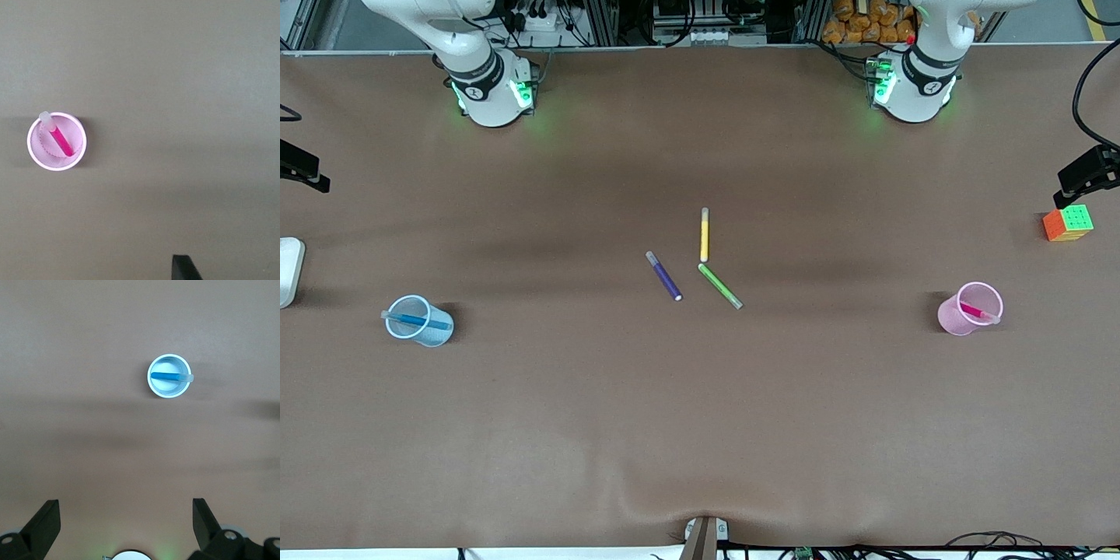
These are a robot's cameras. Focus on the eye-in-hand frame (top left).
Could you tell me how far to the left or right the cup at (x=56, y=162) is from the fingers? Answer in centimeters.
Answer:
Left 5.3 centimeters.
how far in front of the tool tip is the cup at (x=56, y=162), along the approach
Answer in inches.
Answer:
15.8 inches.
